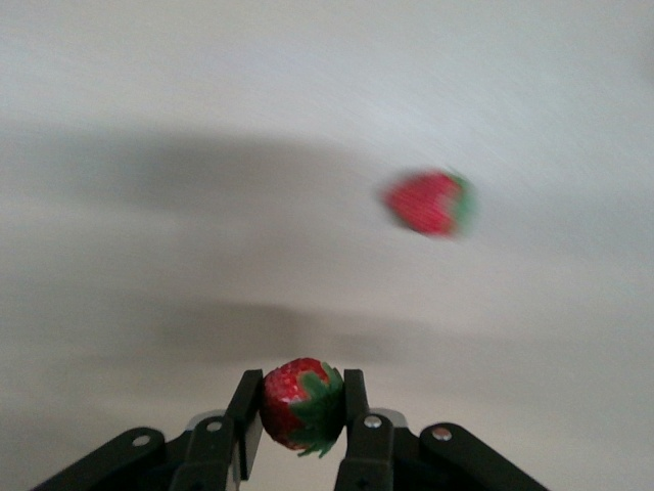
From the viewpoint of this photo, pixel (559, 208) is nineteen centimetres away.
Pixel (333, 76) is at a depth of eighteen centimetres.
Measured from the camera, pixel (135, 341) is twenty-one centimetres away.
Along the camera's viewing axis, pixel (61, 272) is twenty centimetres out.
